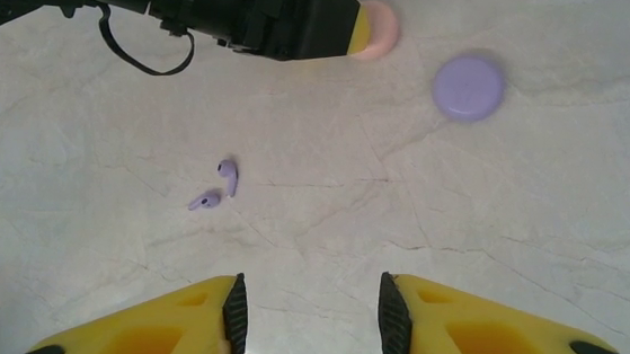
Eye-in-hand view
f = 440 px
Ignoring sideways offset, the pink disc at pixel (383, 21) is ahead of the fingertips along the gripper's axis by 28.2 cm.
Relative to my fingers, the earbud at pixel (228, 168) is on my left.
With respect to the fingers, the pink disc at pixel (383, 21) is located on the right.
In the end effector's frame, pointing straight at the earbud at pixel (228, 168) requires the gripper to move down.
